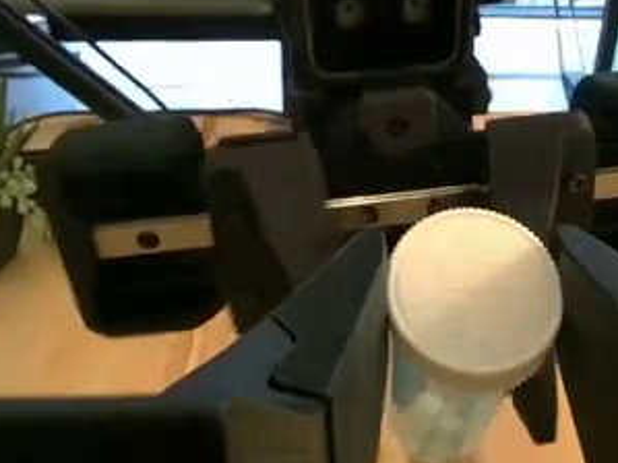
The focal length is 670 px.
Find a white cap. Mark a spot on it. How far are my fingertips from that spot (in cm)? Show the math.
Where the fingertips would meet: at (475, 254), depth ≈ 10.9 cm
White cap: at (472, 275), depth ≈ 9.5 cm
Forward = object depth - fingertip depth = 9.5 - 10.9 = -1.4 cm
Right of the fingertips ≈ -0.2 cm
Down from the fingertips ≈ 0.1 cm
Total distance = √(forward² + right² + down²) = √((-1.4)² + (-0.2)² + 0.1²) = 1.4 cm
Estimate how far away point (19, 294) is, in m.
0.466
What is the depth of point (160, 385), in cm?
40.5
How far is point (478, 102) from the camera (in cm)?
20.3
